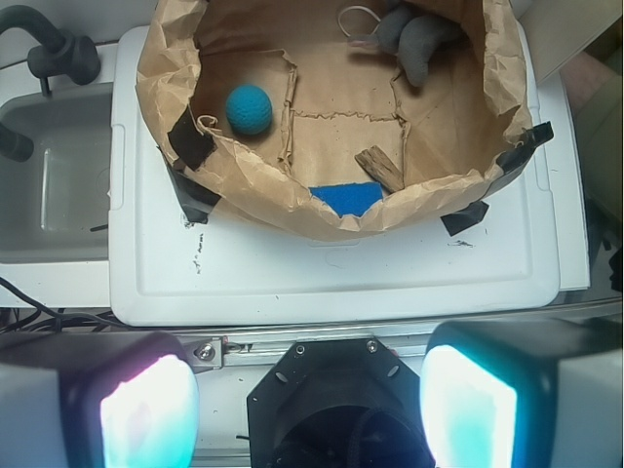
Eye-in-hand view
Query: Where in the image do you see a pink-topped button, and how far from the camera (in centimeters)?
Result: I can't tell, because I don't see any pink-topped button.
Query: Depth reading at the grey sink? A rough figure will do.
Result: About 33 centimeters from the camera.
Query: Pixel (303, 213): less than 12 centimeters from camera? Reply YES or NO.
Result: NO
Query: Point to a white tray.
Result: (341, 278)
